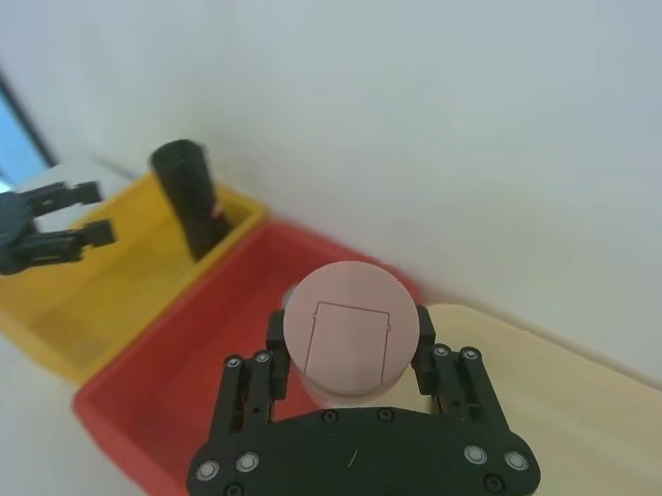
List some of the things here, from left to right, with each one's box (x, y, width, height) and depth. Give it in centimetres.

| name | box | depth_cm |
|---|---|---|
| yellow bin | [0, 174, 266, 209] | 43.9 |
| red bin | [73, 222, 307, 274] | 36.5 |
| black bottle | [150, 140, 81, 120] | 35.7 |
| beige bin | [373, 305, 289, 191] | 32.2 |

